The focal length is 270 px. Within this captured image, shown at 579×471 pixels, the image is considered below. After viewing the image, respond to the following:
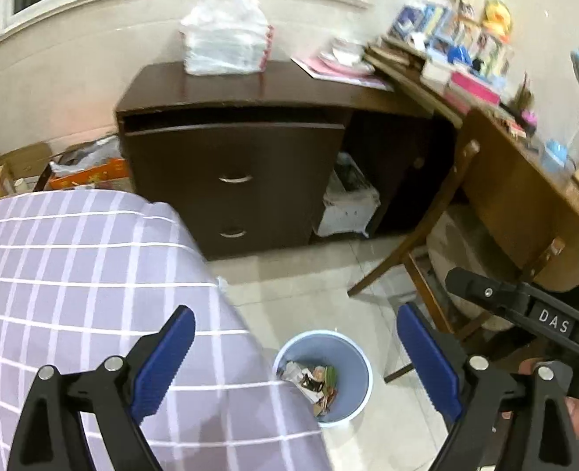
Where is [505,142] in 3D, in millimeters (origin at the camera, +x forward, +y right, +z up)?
(357, 395, 170)

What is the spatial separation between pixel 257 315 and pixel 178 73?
82.0 centimetres

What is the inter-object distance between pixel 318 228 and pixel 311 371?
540 millimetres

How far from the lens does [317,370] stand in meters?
0.728

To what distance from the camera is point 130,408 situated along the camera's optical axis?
2.11 inches

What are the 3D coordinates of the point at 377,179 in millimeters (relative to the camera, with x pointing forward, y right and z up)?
(1049, 357, 229)

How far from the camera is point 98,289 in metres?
0.168

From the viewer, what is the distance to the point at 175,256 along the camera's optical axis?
0.201 metres

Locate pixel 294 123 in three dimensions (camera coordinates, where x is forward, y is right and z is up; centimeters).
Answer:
(61.3, 1.2, 27.1)

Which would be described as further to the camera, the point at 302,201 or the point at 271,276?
the point at 271,276

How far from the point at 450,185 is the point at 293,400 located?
22.12 inches

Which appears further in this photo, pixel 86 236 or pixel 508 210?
pixel 508 210

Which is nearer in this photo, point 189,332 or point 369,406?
point 189,332

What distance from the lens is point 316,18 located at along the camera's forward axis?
2.424ft

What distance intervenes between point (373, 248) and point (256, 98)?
0.857 meters

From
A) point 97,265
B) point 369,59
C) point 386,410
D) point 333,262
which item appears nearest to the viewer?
point 97,265

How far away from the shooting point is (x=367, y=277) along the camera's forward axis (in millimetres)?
912

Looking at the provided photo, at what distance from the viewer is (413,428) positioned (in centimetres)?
69.3

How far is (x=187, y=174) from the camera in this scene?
0.648 metres

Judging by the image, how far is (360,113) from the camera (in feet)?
2.124

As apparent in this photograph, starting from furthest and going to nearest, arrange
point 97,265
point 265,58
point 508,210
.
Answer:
point 265,58
point 508,210
point 97,265

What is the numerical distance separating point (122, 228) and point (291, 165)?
561mm

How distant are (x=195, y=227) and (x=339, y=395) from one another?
673 mm
